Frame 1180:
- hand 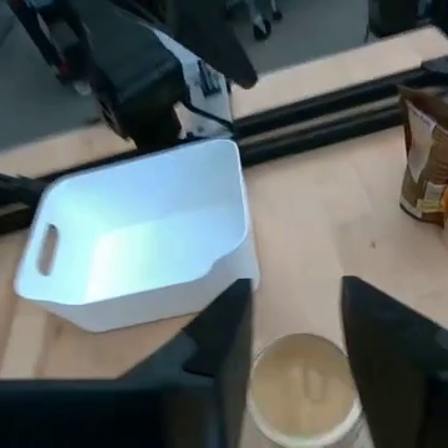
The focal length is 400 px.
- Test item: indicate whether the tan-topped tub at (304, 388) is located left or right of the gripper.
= right
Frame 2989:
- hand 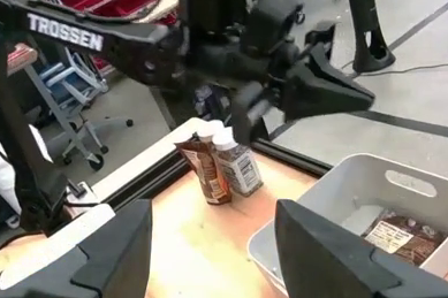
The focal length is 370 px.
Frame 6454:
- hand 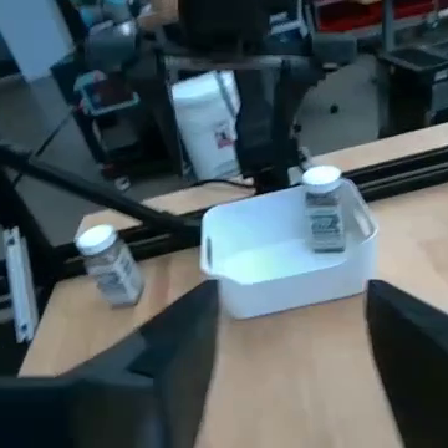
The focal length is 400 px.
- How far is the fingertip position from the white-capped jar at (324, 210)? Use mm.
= 387
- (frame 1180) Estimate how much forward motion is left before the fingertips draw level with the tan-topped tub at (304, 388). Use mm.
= 59
